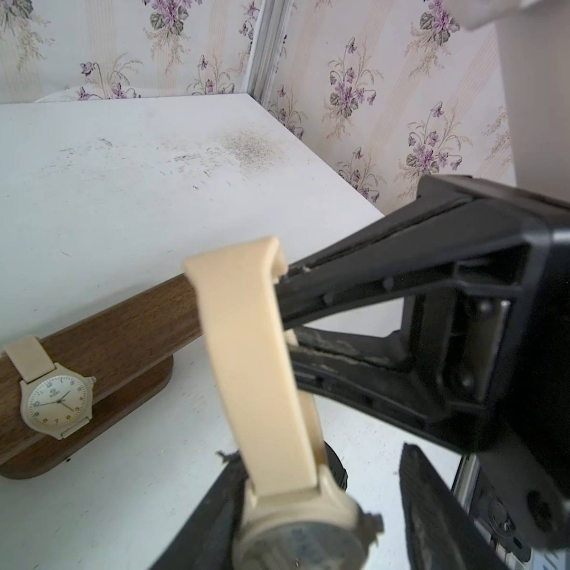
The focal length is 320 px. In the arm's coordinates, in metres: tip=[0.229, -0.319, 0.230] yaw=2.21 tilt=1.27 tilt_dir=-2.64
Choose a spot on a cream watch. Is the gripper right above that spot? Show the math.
Cream watch: at (249, 345)
Where the gripper would land: (219, 553)
Offset right in the picture ≈ -0.035 m (as if seen from straight overhead; perspective puts the point's pixel right of the landing spot)
Offset up in the picture ≈ 0.003 m
Picture right, in the arm's axes = (cos(yaw), sin(yaw)) = (cos(2.21), sin(2.21)) = (-0.597, 0.803)
Picture up, in the arm's axes = (-sin(yaw), cos(yaw)) = (-0.803, -0.597)
Move = offset right * picture right + offset up * picture up = -0.035 * (-0.597, 0.803) + 0.003 * (-0.803, -0.597) = (0.018, -0.030) m
New position = tip + move = (0.229, -0.319) + (0.018, -0.030) = (0.247, -0.349) m
Length of the move = sqrt(0.018^2 + (-0.030)^2) = 0.035 m
Lined up (within 0.02 m)? 0.035 >= 0.02, so no
